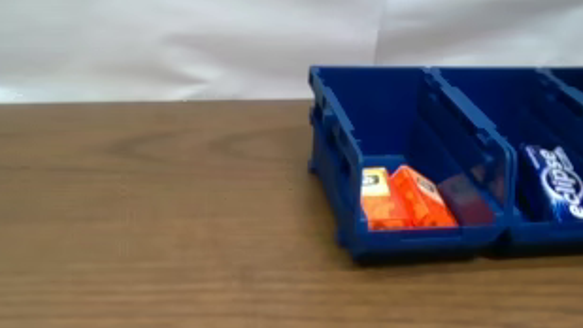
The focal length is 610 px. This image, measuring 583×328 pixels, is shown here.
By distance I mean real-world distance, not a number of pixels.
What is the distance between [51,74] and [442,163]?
0.37 meters

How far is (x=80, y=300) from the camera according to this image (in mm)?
358

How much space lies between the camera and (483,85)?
519 mm

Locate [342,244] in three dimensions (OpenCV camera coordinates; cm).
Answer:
(3.5, 5.5, 41.8)

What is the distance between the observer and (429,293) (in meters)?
0.38

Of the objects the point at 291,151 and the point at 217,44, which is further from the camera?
the point at 217,44

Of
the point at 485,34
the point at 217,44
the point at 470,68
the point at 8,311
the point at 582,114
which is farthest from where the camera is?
the point at 485,34

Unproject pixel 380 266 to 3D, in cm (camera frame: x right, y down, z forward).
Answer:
(5.8, 6.8, 40.2)

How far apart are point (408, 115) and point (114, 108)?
0.28m

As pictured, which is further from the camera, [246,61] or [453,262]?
[246,61]

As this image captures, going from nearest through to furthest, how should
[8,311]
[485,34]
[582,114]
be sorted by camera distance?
[8,311] → [582,114] → [485,34]

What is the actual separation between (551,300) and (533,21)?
348 mm

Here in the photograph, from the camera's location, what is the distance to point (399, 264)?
40.5 centimetres

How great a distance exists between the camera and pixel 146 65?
1.925ft

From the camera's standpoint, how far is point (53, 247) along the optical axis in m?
0.40

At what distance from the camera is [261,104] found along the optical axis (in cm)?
61.9

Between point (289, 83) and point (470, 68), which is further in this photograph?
point (289, 83)

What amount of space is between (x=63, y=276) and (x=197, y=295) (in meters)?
0.09

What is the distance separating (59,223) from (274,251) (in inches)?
6.04

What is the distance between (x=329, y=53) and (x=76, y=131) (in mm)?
251

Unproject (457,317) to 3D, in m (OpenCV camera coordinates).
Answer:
(0.099, 0.092, 0.364)

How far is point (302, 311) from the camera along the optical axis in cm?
36.1

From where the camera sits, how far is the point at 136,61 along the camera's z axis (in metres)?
0.58
